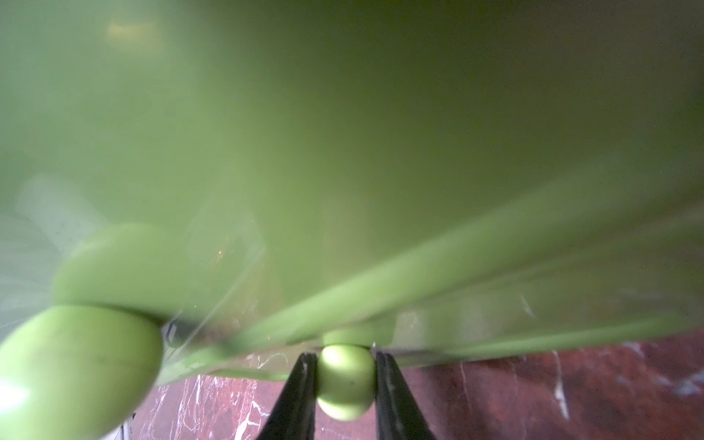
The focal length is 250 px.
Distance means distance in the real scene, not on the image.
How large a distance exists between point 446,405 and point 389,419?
4.8 centimetres

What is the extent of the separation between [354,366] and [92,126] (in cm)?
8.8

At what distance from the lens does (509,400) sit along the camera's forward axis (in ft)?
0.28

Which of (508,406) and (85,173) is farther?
(508,406)

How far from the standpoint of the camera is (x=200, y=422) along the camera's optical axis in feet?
0.81

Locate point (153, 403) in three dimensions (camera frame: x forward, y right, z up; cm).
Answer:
(38.2, -29.5, -26.2)

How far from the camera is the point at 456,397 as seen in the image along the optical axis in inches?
3.87

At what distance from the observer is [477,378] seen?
3.77 inches

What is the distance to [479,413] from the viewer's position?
0.09 meters

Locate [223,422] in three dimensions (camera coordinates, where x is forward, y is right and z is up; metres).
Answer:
(0.215, -0.105, -0.163)

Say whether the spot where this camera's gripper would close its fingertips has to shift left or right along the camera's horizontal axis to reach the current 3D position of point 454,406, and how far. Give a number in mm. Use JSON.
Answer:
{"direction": "right", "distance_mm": 43}

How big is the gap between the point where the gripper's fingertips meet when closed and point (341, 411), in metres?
0.01

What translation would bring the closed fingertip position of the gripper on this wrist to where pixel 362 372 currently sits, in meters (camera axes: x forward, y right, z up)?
(-0.010, 0.006, 0.002)

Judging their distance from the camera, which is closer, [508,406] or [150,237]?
[150,237]

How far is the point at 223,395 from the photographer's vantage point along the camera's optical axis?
233 mm

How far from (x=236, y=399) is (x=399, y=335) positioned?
7.96 inches

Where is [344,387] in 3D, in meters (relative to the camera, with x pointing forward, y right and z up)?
(0.084, 0.000, -0.052)

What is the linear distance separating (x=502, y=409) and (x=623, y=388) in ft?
0.11

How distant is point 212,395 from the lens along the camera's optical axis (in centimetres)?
24.9

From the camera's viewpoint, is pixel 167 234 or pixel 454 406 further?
pixel 454 406

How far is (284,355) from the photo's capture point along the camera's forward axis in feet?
0.38

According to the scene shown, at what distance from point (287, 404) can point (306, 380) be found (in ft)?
0.04

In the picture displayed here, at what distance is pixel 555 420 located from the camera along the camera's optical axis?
77 millimetres

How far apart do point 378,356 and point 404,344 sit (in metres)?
0.01
